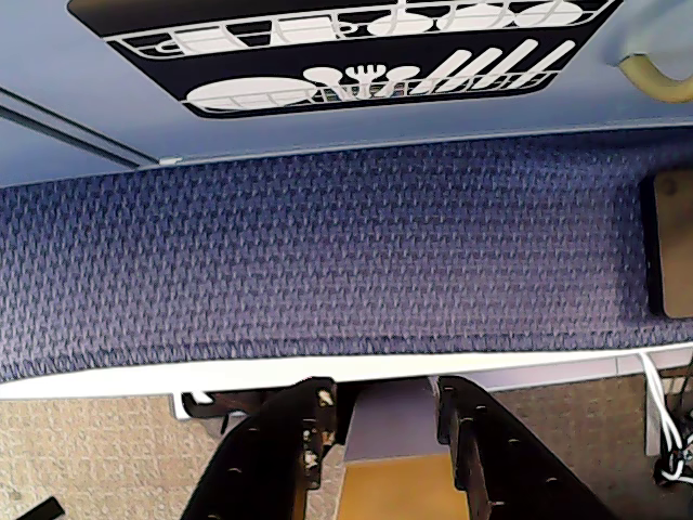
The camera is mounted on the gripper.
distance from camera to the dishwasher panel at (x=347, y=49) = 193 mm
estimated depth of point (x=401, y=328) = 353 mm
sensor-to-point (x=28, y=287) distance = 348 mm
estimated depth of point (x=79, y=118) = 232 mm
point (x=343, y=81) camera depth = 223 mm
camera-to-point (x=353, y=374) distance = 363 mm
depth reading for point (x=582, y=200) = 348 mm
